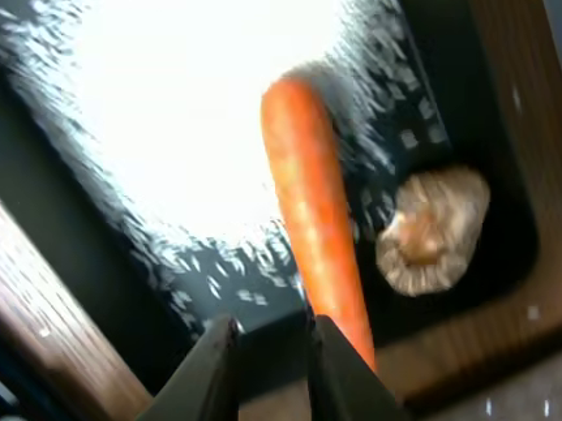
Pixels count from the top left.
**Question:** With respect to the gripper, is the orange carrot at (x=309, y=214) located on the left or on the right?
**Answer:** right

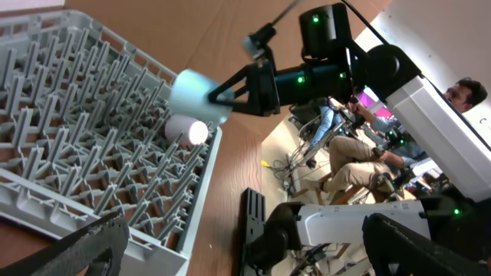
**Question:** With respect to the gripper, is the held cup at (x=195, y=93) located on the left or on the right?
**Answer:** left

